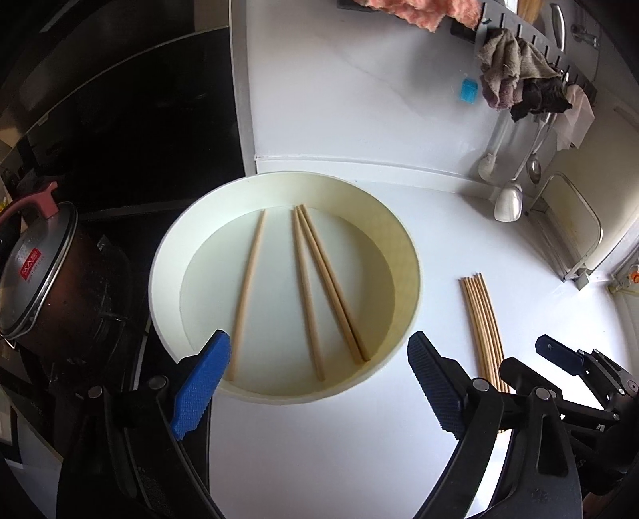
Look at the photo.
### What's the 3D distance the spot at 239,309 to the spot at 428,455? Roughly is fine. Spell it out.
Two hundred sixty-nine millimetres

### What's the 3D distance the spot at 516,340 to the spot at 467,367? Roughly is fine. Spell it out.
One hundred fifteen millimetres

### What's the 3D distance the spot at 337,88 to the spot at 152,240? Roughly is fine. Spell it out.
Three hundred ninety-seven millimetres

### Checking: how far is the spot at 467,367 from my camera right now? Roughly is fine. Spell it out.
Two hundred fifty-two millimetres

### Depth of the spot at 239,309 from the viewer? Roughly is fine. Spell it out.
Two hundred fifty-six millimetres

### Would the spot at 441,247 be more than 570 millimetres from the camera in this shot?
No

